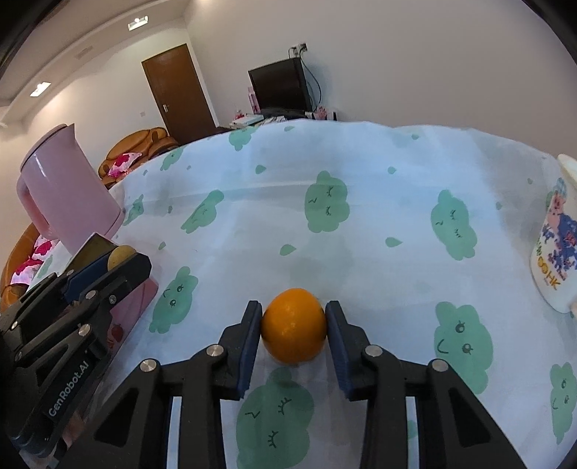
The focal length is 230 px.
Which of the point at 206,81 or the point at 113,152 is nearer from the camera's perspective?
the point at 113,152

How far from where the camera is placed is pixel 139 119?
2.98m

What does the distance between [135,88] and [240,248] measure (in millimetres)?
4427

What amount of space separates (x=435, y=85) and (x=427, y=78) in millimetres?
52

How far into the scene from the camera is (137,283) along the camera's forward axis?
0.11 meters

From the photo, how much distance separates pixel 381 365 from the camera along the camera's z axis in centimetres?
6.3

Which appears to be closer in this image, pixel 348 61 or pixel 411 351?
pixel 411 351

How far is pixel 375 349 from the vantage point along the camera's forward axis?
0.234 feet

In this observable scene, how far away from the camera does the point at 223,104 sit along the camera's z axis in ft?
9.96

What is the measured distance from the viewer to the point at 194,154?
0.953 ft

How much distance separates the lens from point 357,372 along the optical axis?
6.5cm

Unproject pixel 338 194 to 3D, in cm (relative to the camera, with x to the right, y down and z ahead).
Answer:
(4.7, -3.9, 21.2)

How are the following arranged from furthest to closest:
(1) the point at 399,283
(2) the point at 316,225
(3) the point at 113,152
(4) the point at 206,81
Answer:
(4) the point at 206,81 > (3) the point at 113,152 > (2) the point at 316,225 > (1) the point at 399,283

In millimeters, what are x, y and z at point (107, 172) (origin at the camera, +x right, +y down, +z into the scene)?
(-2938, -1071, 2707)

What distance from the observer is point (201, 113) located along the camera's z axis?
11.761 feet

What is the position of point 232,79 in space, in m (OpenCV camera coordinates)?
(-0.714, -1.994, 2.338)

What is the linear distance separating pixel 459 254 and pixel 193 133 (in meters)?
4.46

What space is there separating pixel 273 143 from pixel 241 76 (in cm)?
263.2

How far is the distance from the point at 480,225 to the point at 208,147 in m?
0.33

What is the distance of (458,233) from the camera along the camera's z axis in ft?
0.51

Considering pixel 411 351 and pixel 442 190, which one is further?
pixel 442 190

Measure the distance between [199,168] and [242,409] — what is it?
10.99 inches

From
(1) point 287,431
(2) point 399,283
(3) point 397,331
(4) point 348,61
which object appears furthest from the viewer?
(4) point 348,61
